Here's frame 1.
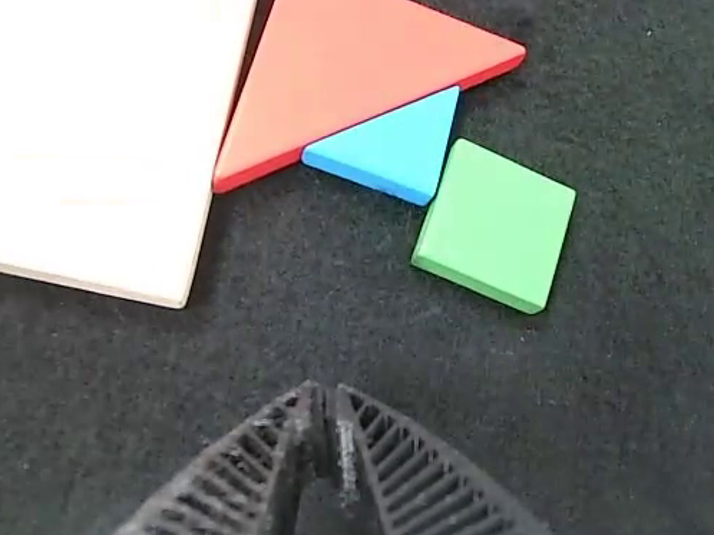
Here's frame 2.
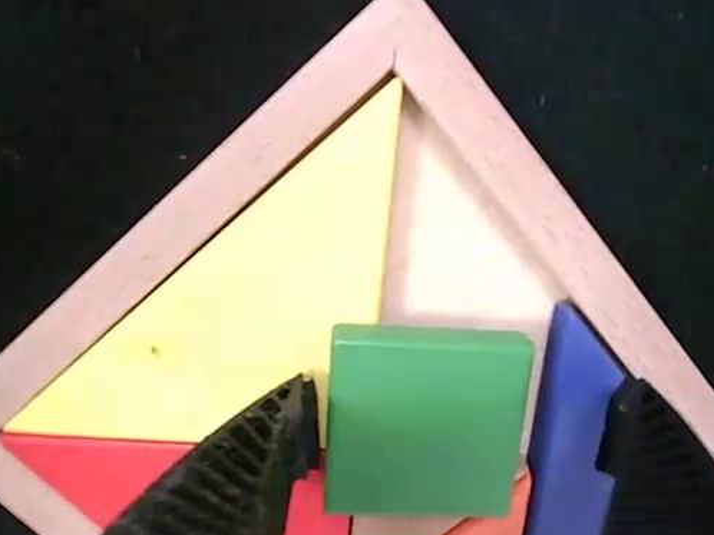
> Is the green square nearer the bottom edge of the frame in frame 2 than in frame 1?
yes
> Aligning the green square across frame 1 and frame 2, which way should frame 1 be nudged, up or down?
down
